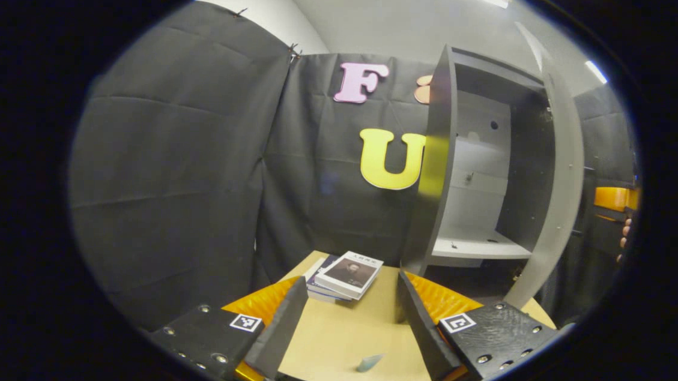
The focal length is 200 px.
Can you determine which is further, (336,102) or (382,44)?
(382,44)

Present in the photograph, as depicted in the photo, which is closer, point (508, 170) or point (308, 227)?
point (508, 170)

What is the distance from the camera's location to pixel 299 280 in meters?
0.139

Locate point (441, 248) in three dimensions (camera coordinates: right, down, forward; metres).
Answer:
(0.270, 0.177, 0.438)

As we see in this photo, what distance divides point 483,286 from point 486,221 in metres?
0.311

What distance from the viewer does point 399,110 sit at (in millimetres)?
932

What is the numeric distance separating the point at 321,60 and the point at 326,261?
1318mm

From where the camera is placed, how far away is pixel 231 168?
2.654ft

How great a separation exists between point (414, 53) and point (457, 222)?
104.22 inches

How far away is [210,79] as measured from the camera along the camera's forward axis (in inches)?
23.53

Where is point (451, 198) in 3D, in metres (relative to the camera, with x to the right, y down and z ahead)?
(0.443, 0.040, 0.662)

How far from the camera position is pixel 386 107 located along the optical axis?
0.952 m

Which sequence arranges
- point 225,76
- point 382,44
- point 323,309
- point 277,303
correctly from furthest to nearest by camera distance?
point 382,44 > point 225,76 > point 323,309 > point 277,303

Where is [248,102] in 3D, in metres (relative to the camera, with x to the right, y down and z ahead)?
(-0.483, -0.516, 0.832)

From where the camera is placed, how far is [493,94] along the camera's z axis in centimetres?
47.3

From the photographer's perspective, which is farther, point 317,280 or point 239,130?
point 239,130

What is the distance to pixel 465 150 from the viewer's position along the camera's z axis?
0.630 meters

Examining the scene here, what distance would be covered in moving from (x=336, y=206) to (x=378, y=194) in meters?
0.231

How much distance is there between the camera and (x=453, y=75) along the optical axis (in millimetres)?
341

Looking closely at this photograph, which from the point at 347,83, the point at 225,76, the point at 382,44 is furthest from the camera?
the point at 382,44

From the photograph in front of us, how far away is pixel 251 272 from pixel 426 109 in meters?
1.402

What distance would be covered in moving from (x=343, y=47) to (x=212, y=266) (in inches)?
129.93

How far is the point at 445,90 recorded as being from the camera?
400 millimetres
